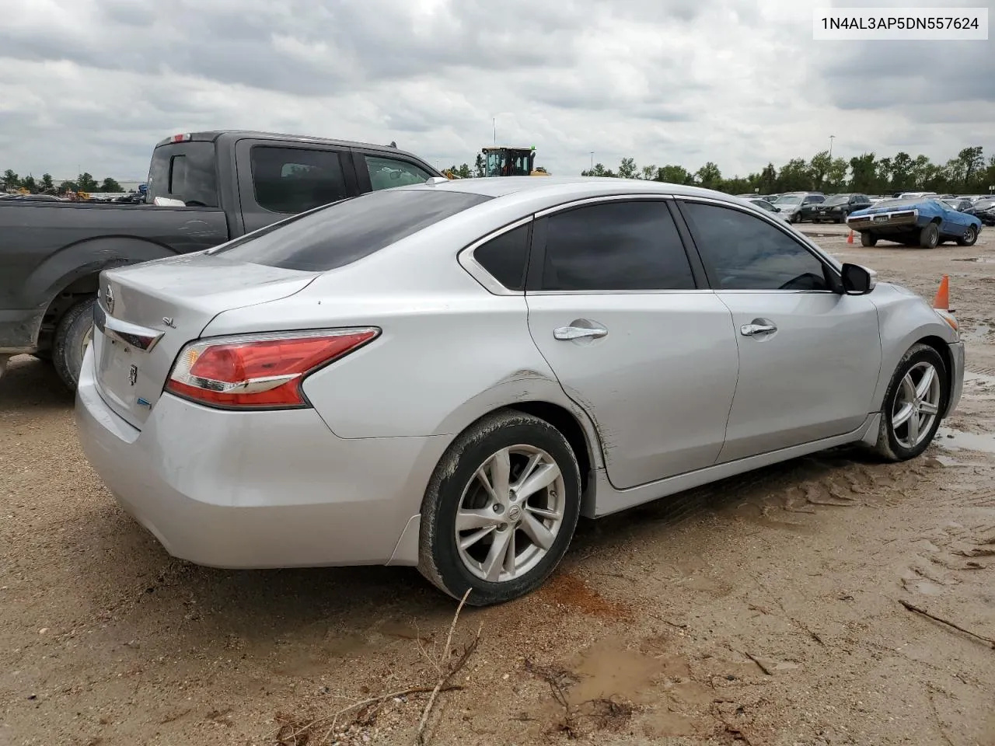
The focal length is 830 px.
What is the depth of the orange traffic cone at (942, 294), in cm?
855.5
